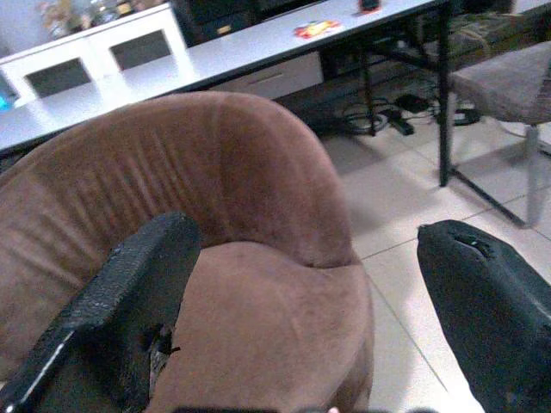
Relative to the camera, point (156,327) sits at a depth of 0.07 meters.
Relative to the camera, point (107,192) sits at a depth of 0.82 meters.
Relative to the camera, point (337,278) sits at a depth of 0.73 meters.
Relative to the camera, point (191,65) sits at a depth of 1.10 meters.
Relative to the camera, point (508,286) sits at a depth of 0.07 meters.
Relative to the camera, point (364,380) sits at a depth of 0.67 meters.
